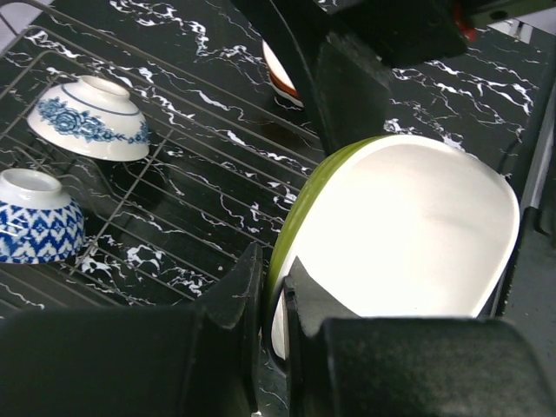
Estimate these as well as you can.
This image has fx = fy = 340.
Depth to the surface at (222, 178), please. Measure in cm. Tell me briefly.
The range from the camera to the surface at (222, 178) is 43.1 cm.

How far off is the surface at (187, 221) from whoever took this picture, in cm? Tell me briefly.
The range from the camera to the surface at (187, 221) is 41.1 cm.

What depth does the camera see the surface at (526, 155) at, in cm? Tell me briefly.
Measured from the camera, the surface at (526, 155) is 47.9 cm away.

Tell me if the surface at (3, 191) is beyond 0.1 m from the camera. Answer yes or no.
yes

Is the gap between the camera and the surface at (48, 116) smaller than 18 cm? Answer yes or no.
no

